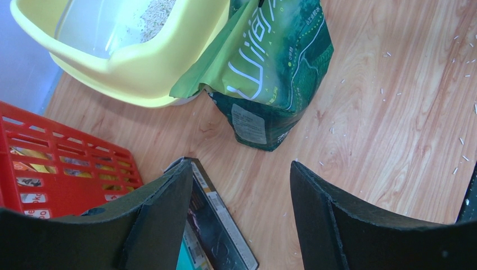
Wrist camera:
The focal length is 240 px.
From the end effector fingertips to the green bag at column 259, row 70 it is 103 millimeters.
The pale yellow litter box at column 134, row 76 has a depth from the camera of 286 millimeters.
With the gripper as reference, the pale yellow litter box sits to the left.
